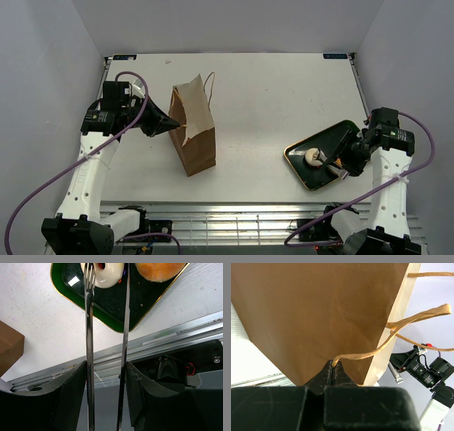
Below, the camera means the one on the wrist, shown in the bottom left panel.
please estimate depth for the donut located at (104,273)
In millimetres, please. Roughly is fine. Digits only.

203

Determine the left-right offset of the golden bun located at (158,270) from the fingertips. In millimetres, please. Roughly is fine. Digits only. Use signs: + is right.

+66

Does the dark green tray located at (139,301) appear on the left or right relative to the tool tip?

right

The golden bun located at (158,270) — how far ahead of the fingertips along the approach axis? In millimetres, please. Roughly is fine. Digits only.

106

What's the remaining forward stroke to the dark green tray located at (139,301)? In millimetres, please. Roughly is fine. Digits only.

139

Relative to my fingertips, how far to the side is the donut located at (104,273)? In millimetres, please. Roughly is fine. Digits only. Use signs: + is right.

-5

